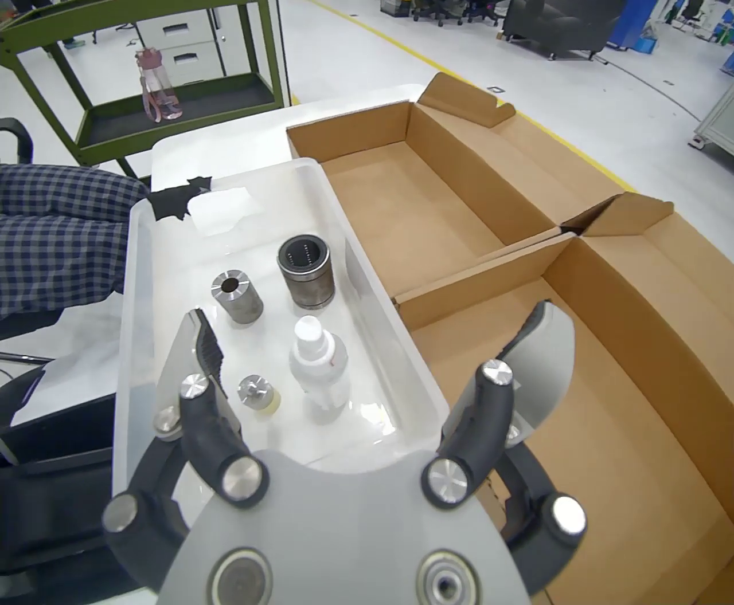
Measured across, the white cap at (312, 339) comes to 0.020 metres.
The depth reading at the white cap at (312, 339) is 0.147 metres.
